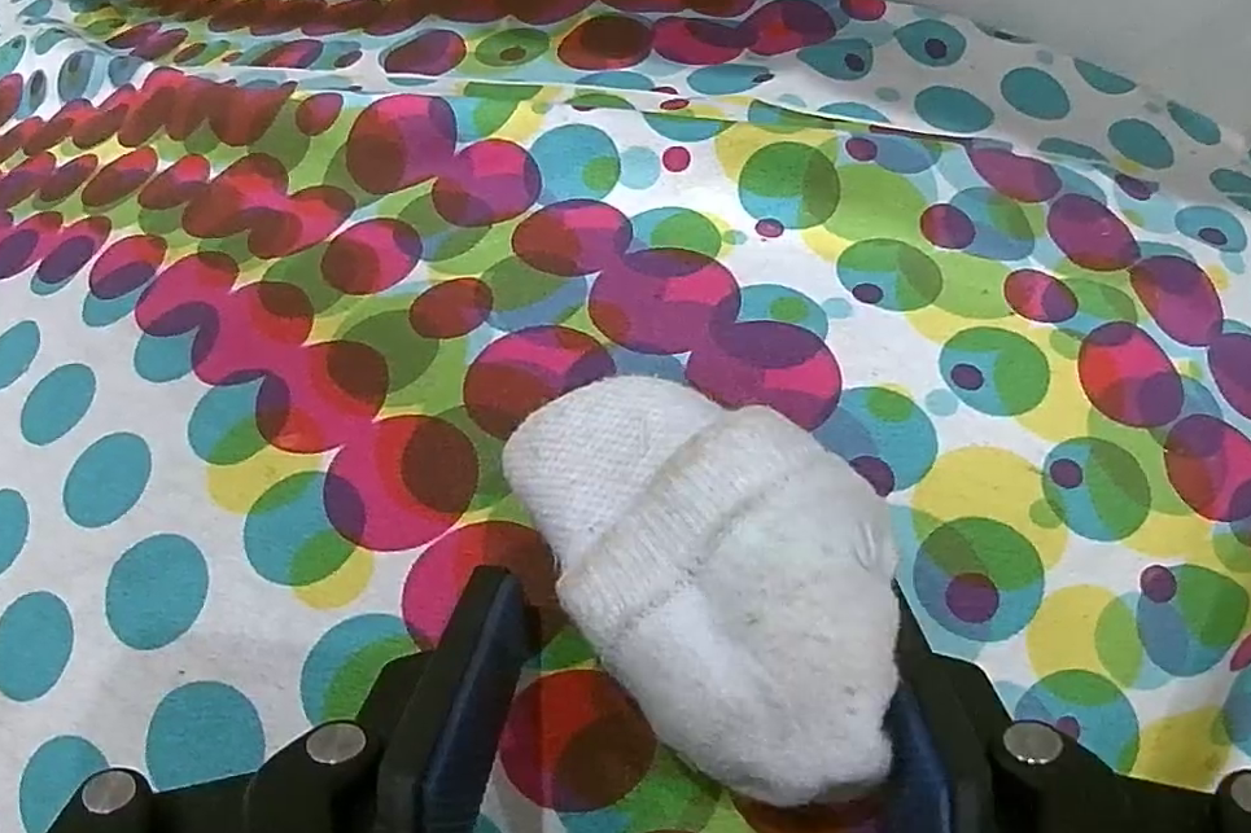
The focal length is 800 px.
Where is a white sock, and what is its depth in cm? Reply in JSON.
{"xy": [724, 586], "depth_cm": 9.8}
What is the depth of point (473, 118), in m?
0.197
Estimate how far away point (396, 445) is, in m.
0.148
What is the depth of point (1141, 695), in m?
0.115
